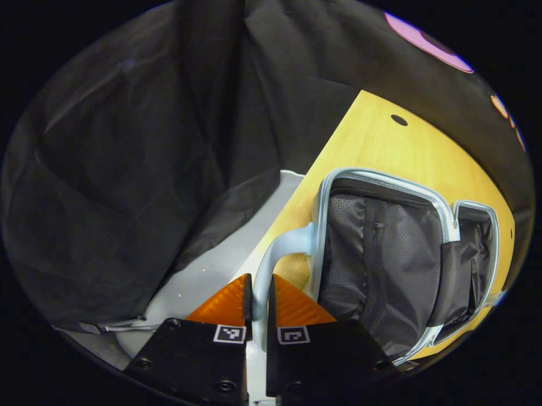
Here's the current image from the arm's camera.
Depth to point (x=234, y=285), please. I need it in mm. 109 mm.
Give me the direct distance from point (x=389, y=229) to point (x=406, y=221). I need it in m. 0.034 m.
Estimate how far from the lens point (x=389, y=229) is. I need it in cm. 18.3 cm.
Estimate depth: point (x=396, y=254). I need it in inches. 6.7 in.
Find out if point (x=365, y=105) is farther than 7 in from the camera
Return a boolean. True
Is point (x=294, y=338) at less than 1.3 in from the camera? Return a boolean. False
